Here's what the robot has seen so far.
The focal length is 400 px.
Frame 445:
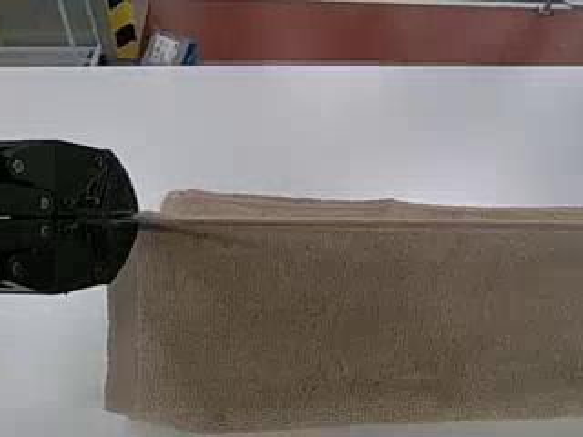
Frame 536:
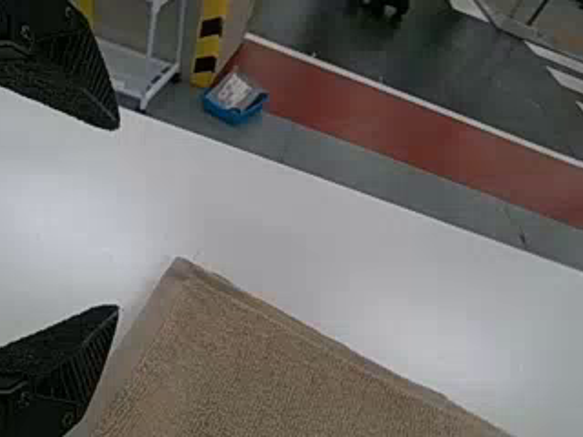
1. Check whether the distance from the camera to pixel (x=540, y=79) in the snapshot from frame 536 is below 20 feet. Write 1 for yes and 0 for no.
1
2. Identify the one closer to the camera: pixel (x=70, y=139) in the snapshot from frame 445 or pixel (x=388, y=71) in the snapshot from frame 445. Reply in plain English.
In the depth comparison of pixel (x=70, y=139) in the snapshot from frame 445 and pixel (x=388, y=71) in the snapshot from frame 445, the closer one is pixel (x=70, y=139) in the snapshot from frame 445.
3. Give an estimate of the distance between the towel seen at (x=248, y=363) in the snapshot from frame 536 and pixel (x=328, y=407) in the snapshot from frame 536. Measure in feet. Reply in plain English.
From the towel seen at (x=248, y=363) in the snapshot from frame 536 to pixel (x=328, y=407) in the snapshot from frame 536 it is 0.2 feet.
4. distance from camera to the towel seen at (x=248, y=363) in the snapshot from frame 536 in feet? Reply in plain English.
The scene depth at the towel seen at (x=248, y=363) in the snapshot from frame 536 is 0.8 feet.
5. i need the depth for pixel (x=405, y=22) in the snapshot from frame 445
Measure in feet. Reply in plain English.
From where the picture was taken, pixel (x=405, y=22) in the snapshot from frame 445 is about 8.6 feet away.
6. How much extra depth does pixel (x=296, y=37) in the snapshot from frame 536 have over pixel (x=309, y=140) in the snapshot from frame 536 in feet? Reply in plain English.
The camera's distance to pixel (x=296, y=37) in the snapshot from frame 536 is greater than its distance to pixel (x=309, y=140) in the snapshot from frame 536 by 3.2 feet.
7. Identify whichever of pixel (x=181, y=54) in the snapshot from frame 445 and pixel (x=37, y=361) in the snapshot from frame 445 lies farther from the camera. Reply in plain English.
Of pixel (x=181, y=54) in the snapshot from frame 445 and pixel (x=37, y=361) in the snapshot from frame 445, the more remote from the camera is pixel (x=181, y=54) in the snapshot from frame 445.
